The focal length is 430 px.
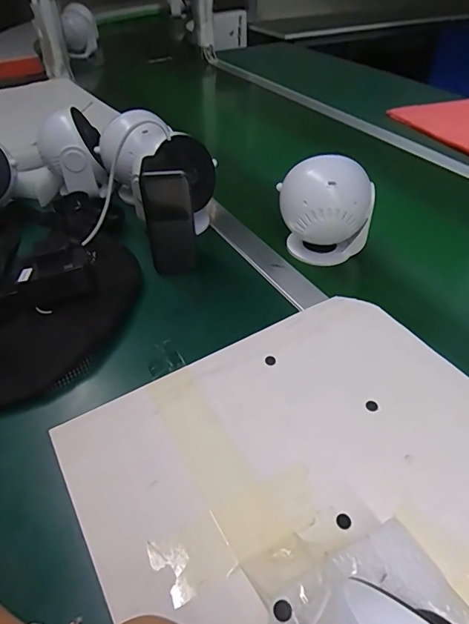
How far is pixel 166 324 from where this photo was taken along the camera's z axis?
0.46m

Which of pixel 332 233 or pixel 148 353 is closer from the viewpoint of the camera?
pixel 148 353

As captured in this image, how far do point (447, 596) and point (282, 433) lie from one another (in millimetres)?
156

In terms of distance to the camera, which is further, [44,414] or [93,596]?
[44,414]

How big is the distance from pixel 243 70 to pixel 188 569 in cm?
143.9

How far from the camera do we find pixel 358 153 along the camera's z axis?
4.968ft

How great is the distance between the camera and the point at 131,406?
0.39m

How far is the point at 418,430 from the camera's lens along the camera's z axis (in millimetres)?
364

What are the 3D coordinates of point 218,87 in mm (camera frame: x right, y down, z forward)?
(-52, -733, 1389)

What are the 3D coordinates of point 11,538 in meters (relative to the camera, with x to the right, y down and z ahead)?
(-0.160, 0.162, 0.306)

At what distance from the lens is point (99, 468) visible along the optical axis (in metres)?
0.34

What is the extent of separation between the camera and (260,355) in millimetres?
426

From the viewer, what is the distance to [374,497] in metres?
0.32

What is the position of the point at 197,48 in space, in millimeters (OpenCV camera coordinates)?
(-112, -808, 1307)

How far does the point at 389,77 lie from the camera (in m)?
1.38

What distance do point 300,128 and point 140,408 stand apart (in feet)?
4.58

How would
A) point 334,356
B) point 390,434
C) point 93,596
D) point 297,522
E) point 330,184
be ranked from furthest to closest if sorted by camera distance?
point 330,184
point 334,356
point 390,434
point 297,522
point 93,596

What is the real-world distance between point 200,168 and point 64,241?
19.5 centimetres

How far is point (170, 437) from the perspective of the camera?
0.36 meters

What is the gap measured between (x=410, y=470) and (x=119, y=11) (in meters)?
2.50

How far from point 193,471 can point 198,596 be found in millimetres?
86

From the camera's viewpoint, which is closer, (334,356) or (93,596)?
(93,596)

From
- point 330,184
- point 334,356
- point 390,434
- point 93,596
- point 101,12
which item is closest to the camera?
point 93,596
